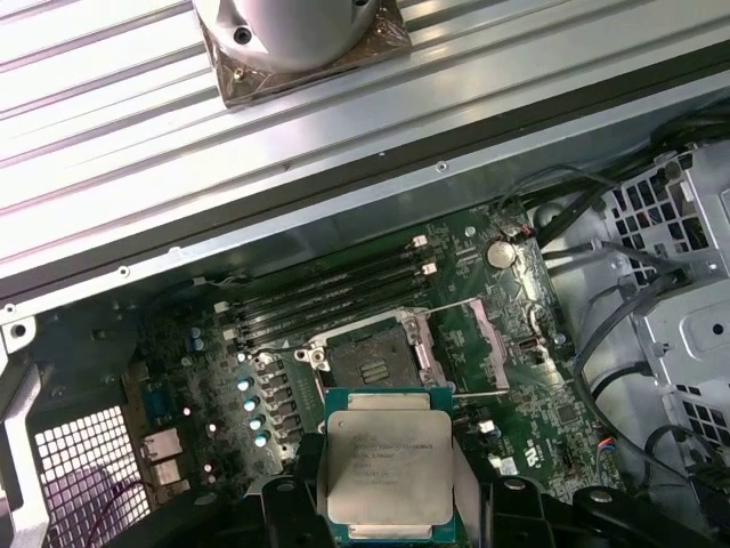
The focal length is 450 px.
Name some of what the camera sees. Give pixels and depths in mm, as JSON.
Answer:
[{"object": "cpu", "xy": [386, 462], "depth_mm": 153}]

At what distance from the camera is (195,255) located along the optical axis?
187 mm

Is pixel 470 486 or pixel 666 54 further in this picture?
pixel 666 54

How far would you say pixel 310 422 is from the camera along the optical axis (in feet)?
1.063

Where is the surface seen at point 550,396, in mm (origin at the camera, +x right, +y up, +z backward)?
(135, -84, -323)

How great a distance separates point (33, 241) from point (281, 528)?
0.366 metres

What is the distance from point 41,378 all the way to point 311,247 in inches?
6.36

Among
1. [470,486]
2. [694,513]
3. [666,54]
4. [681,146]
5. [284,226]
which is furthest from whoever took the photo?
[666,54]

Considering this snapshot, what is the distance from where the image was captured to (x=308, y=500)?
0.104 meters

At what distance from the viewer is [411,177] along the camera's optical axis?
7.36 inches

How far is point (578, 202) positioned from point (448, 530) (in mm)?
271

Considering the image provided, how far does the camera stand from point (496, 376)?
0.324m

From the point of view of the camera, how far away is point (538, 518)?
0.322 feet

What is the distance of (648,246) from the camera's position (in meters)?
0.307

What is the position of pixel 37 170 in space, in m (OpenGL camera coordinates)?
(-0.263, 0.088, -0.362)

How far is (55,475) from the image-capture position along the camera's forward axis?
0.223 meters

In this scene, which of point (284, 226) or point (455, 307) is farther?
point (455, 307)

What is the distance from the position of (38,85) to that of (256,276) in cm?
24.8
